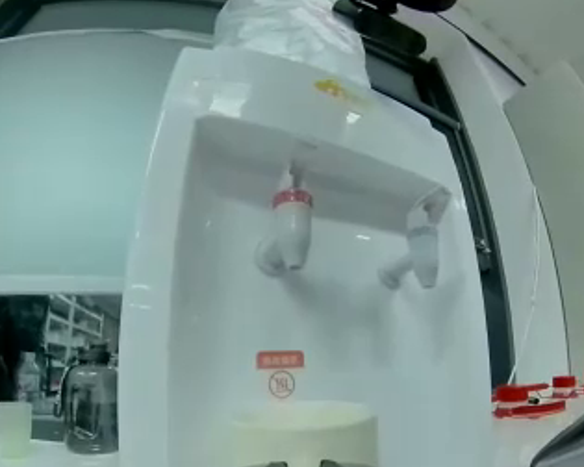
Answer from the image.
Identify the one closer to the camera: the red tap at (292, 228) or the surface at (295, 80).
the red tap at (292, 228)
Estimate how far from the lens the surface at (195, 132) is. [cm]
19.5 centimeters
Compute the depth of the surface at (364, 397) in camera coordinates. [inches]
7.0 inches
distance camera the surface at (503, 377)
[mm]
943 millimeters
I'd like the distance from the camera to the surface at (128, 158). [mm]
888 millimeters
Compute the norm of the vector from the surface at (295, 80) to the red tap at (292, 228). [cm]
15.2 centimeters
